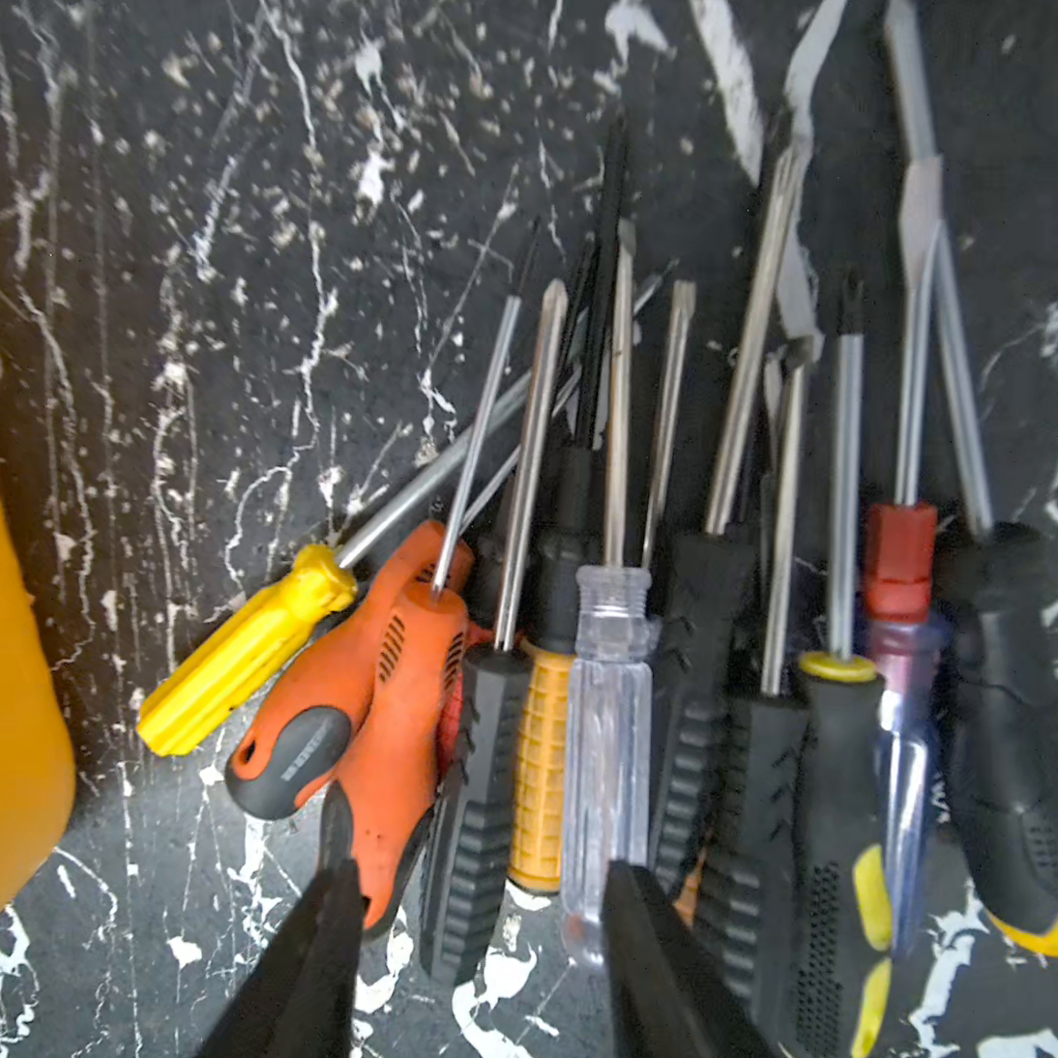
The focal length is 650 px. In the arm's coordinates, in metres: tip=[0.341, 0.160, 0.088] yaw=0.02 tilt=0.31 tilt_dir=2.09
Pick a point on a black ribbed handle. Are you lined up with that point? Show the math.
Black ribbed handle: at (474, 794)
Spot straight below the gripper: (522, 737)
Gap right in the picture: about -0.010 m
Gap up in the picture: about -0.011 m
Picture right, in the arm's axes = (cos(yaw), sin(yaw)) = (cos(0.02), sin(0.02)) = (1.000, 0.020)
Picture up, in the arm's axes = (-sin(yaw), cos(yaw)) = (-0.020, 1.000)
Move = gap right * picture right + gap up * picture up = -0.010 * (1.000, 0.020) + (-0.011) * (-0.020, 1.000) = (-0.010, -0.011) m
New position = tip + move = (0.341, 0.160) + (-0.010, -0.011) = (0.331, 0.149) m
Distance to move = sqrt((-0.010)^2 + (-0.011)^2) = 0.015 m
Lined up (within 0.02 m)? 0.015 < 0.02, so yes
